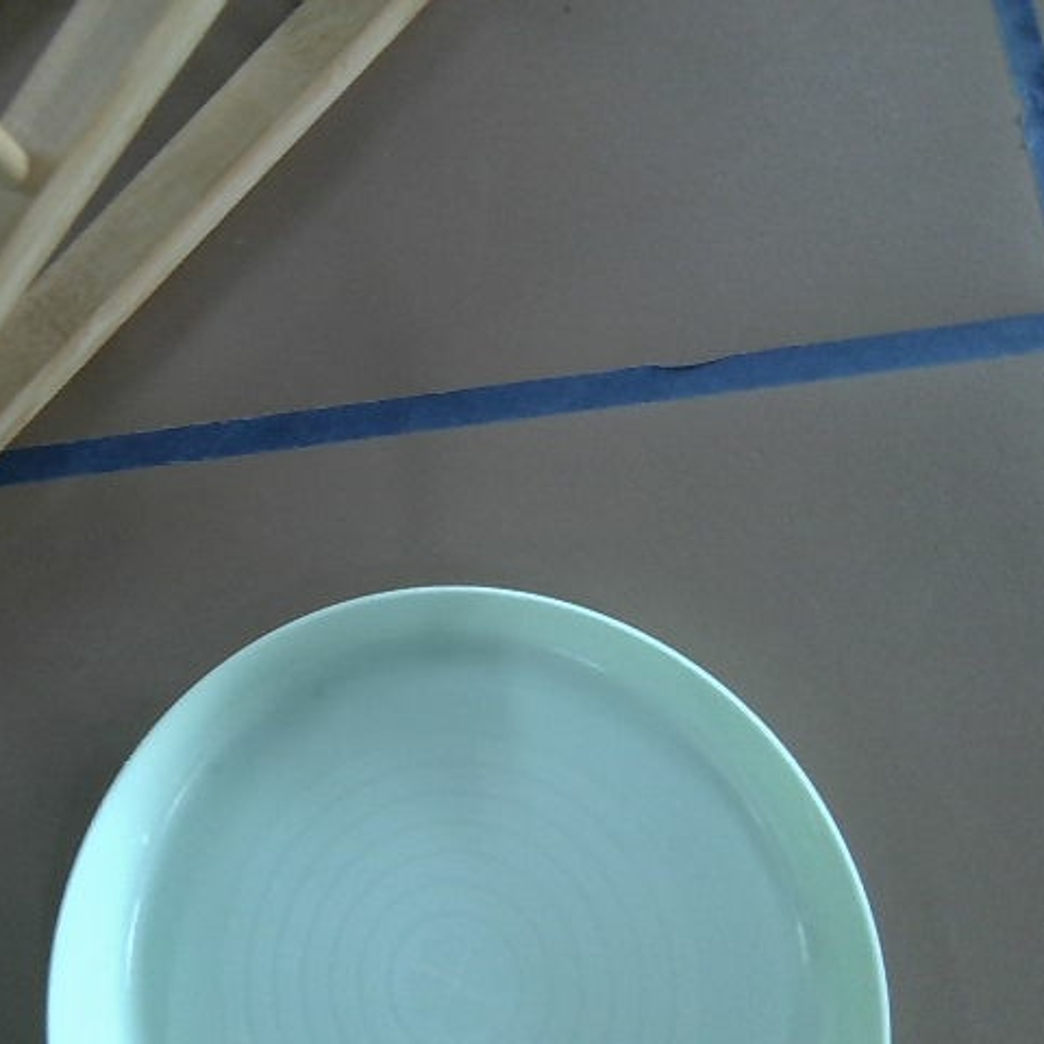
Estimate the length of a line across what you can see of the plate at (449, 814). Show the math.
True span: about 16.6 cm
Edge pixels: (96, 815), (827, 815)
Span in pixels = 827 - 96 = 731 px
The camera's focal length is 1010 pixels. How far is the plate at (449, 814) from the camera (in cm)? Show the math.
Depth = focal length * true span / span in pixels = 1010 * 16.6 / 731 = 22.9 cm
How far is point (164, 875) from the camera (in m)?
0.247
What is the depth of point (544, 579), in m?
0.254
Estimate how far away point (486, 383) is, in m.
0.263
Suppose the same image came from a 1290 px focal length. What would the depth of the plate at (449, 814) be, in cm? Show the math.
Depth = focal length * true span / span in pixels = 1290 * 16.6 / 731 = 29.3 cm
